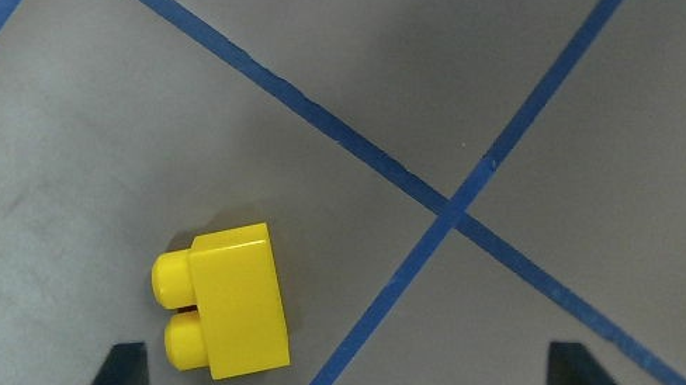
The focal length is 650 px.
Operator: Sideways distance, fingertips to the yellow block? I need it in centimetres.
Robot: 4.4 centimeters to the left
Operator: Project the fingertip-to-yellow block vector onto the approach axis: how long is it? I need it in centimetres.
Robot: roughly 13.7 centimeters
